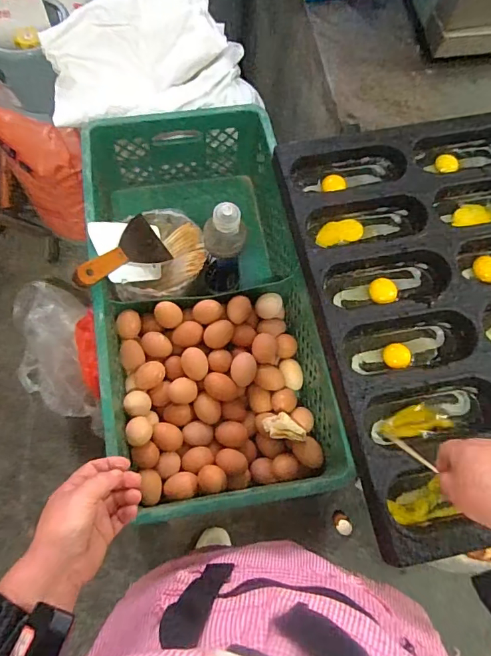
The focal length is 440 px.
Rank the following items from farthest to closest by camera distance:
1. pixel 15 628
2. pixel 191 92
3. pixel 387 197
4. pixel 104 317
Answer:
pixel 191 92
pixel 387 197
pixel 104 317
pixel 15 628

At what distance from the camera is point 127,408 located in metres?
0.66

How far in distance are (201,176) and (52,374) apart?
2.174 ft

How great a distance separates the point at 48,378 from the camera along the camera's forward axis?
45.55 inches

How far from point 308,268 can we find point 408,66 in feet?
1.78

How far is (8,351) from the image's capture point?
4.766ft

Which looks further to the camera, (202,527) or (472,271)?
(202,527)

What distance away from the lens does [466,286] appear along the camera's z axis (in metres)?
0.64

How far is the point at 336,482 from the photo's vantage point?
1.916 ft

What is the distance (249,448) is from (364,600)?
0.980 ft

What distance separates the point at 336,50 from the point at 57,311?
3.101ft

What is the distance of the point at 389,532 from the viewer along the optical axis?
1.700 feet

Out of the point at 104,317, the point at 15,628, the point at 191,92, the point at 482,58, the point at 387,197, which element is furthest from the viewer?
the point at 482,58

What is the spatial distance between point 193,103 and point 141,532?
1069 millimetres

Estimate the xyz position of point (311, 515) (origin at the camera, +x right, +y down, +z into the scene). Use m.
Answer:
(0.181, 0.523, 1.247)

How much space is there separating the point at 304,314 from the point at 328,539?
831 mm

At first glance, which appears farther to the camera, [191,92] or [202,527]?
[202,527]

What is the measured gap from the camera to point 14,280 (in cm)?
153.6

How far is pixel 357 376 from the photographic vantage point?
23.09 inches

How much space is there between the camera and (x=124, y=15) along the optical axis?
2.574 ft

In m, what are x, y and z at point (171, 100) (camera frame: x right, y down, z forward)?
(-0.135, -0.409, 0.789)

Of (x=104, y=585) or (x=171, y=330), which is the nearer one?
(x=171, y=330)

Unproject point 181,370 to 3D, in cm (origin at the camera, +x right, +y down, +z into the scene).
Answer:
(-10.5, 6.8, 70.9)
